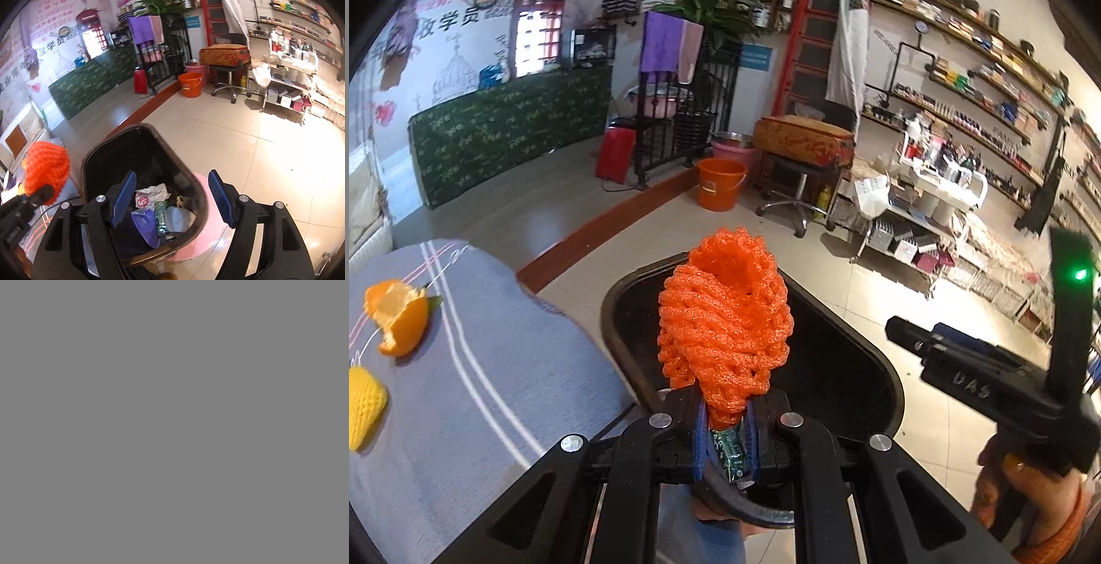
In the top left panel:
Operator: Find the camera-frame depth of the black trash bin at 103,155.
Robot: approx. 12.4 in
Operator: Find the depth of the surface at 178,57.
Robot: approx. 67.0 in
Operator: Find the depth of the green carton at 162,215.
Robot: approx. 13.9 in
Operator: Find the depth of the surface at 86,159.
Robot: approx. 10.7 in
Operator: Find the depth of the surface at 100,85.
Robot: approx. 79.2 in
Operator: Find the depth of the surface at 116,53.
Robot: approx. 79.1 in
